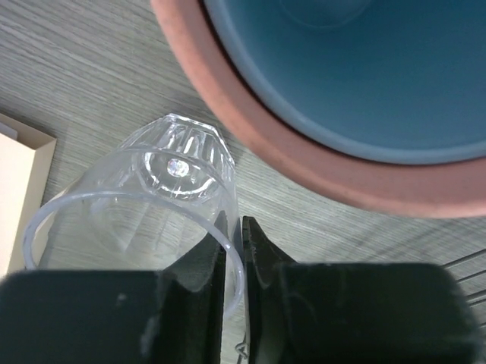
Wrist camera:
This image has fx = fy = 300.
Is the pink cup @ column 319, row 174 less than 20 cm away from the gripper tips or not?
yes
